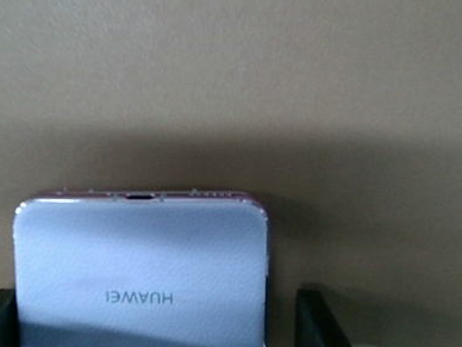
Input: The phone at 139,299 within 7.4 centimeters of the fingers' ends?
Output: yes
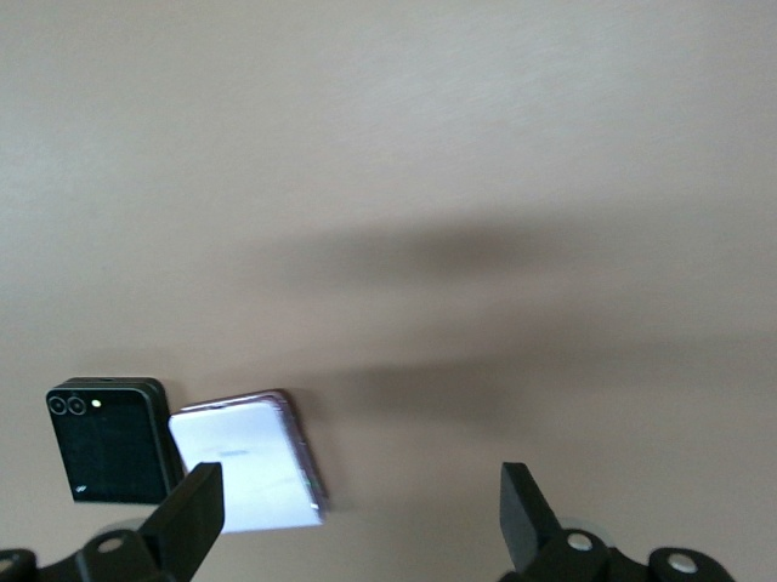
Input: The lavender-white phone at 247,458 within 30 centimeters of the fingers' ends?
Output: yes
